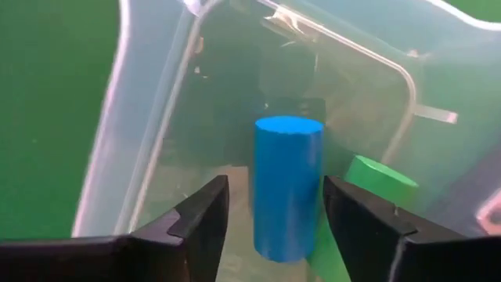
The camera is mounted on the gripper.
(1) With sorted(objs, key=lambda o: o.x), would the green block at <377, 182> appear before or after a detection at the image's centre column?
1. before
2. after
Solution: 2.
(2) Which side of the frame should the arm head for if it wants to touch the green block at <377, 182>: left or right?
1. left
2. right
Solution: 2.
